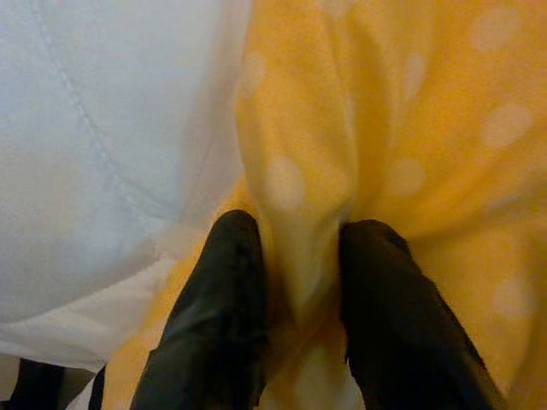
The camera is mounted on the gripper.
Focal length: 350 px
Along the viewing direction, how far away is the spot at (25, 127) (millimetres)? 108
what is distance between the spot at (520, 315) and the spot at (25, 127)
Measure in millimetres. 152
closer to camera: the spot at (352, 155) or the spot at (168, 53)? spot at (352, 155)
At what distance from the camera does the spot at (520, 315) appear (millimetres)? 90
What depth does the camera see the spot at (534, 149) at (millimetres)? 83
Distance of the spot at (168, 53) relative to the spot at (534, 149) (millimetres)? 99
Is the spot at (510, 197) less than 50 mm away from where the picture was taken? no
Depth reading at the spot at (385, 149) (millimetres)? 80
